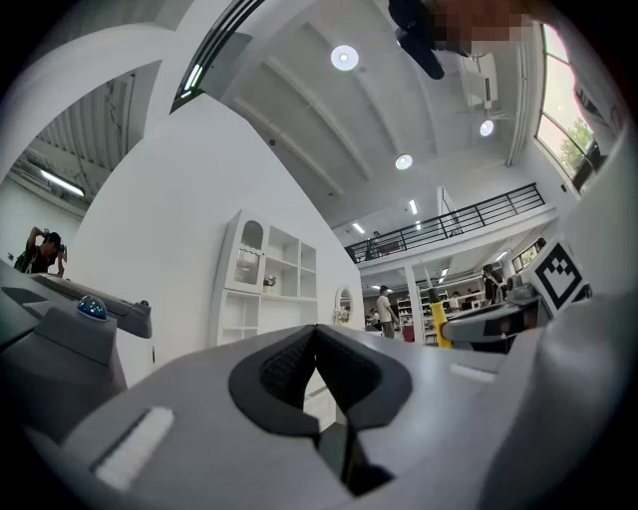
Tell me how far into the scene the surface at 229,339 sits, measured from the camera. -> 0.98 metres.
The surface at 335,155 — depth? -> 4.99 metres.
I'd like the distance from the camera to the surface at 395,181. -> 5.47 metres.
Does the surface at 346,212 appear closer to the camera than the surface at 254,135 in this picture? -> No.
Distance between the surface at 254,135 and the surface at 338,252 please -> 2.43 metres.
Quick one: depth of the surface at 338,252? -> 2.83 metres.
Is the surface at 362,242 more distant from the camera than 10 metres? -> No.
